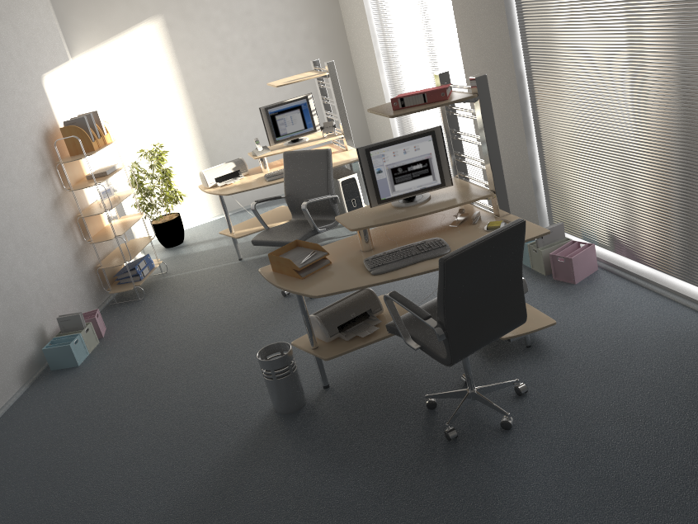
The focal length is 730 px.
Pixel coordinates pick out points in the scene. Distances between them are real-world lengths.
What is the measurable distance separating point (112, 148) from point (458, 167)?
4689 millimetres

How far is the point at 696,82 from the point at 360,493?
269 centimetres

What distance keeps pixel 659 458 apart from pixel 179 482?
2.39 m

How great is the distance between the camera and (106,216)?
22.6 ft

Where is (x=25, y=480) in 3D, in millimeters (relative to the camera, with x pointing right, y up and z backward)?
(-1913, -1291, -4294)

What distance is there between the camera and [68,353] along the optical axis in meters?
5.58

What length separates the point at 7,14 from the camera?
6024mm

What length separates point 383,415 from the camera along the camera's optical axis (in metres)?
4.05

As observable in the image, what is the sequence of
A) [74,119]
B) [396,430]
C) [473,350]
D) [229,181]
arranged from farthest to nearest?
[229,181], [74,119], [396,430], [473,350]

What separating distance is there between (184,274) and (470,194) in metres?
3.55

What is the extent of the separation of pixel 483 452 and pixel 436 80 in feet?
7.38

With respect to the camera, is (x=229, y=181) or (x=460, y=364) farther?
(x=229, y=181)

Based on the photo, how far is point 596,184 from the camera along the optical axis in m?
4.95

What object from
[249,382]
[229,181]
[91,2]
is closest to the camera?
[249,382]

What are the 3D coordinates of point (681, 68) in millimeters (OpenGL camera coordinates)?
(1743, 1014, -3873)

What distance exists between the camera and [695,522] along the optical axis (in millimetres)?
2888

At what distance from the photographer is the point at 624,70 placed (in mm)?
4291

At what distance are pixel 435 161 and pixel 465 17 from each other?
190 centimetres

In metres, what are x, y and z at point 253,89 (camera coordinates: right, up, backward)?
(-1.08, 1.96, -8.27)

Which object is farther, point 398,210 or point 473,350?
point 398,210

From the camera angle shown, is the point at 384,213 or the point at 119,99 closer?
the point at 384,213

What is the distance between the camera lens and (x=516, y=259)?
136 inches

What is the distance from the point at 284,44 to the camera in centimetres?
824
